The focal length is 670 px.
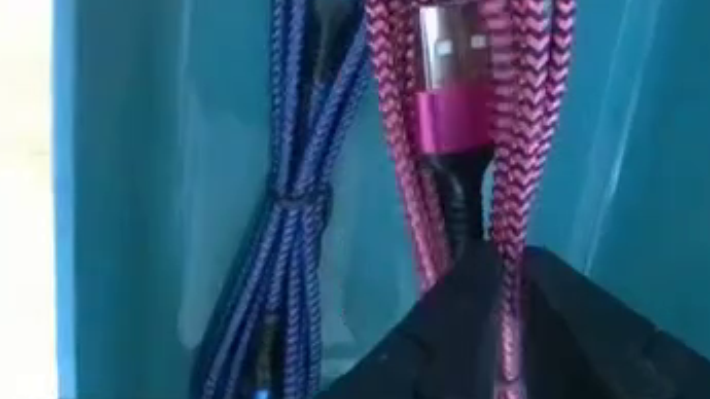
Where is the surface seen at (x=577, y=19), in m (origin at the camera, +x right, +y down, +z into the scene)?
(0.057, -0.046, 0.164)

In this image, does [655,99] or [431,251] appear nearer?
[431,251]

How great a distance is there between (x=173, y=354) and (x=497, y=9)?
0.14 meters

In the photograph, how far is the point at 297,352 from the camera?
0.589 feet

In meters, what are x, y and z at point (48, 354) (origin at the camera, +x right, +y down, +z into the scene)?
(-0.081, 0.041, 0.194)

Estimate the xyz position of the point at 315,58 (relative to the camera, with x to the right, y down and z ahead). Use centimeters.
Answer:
(-0.8, -3.2, 15.4)

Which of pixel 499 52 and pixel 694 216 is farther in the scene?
pixel 694 216

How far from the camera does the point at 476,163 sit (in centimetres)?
10.1

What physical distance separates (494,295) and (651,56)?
4.50 inches

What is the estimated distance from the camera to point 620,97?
0.17 m

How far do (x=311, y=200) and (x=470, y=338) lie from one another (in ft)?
0.33

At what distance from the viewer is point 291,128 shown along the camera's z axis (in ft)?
0.52

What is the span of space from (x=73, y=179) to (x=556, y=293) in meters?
0.08

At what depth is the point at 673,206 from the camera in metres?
0.16

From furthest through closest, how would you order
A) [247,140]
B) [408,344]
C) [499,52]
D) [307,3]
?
[247,140] > [307,3] > [499,52] > [408,344]

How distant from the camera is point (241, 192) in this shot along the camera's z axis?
0.579 feet

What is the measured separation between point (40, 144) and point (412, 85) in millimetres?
104

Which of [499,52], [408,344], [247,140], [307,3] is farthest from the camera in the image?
[247,140]

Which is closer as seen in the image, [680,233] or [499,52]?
[499,52]

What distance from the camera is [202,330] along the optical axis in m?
0.19

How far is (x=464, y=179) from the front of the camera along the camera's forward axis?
0.333 ft

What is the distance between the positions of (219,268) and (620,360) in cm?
13.4

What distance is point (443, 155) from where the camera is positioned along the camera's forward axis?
10.1 centimetres
